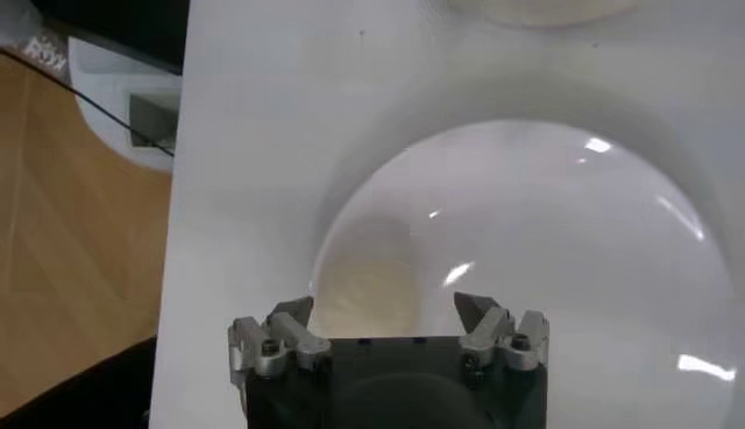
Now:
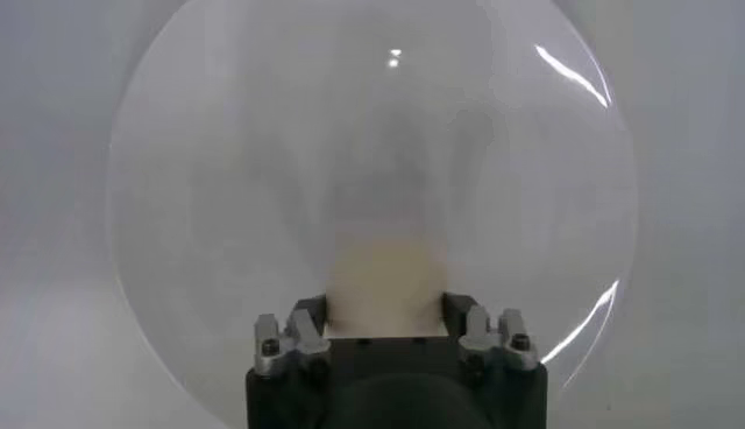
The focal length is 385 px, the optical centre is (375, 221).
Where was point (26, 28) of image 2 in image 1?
[271, 157]
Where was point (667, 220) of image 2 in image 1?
out of view
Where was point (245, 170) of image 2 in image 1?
[399, 286]
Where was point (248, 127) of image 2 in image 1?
[408, 255]
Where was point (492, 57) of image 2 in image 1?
[620, 231]
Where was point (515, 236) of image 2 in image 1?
[607, 382]
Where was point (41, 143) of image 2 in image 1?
[266, 238]
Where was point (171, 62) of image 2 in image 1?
[365, 205]
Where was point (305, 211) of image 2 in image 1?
[438, 325]
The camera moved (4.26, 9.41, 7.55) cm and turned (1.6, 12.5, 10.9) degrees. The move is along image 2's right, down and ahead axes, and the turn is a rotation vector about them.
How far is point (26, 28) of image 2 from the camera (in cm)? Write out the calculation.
Match in image 1: (271, 157)
Lens distortion: small
Corrected for the turn = (271, 157) rotated by (-1.6, -12.5, -10.9) degrees = (164, 194)
Parallax in y = 194 - 28 = 166 px
Pixels from centre = 194 - 221 = -27 px
Depth = (focal length · move down - pixels from centre · move ahead) / parallax = (385 · 9.41 - (-27) · 7.55) / 166 = (3622.85 - (-203.85)) / 166 = 3826.7 / 166 = 23.1 cm
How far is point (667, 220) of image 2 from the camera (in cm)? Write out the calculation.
Match in image 1: out of view, so can't triangulate
Depth by eye ≈ 26.9 cm
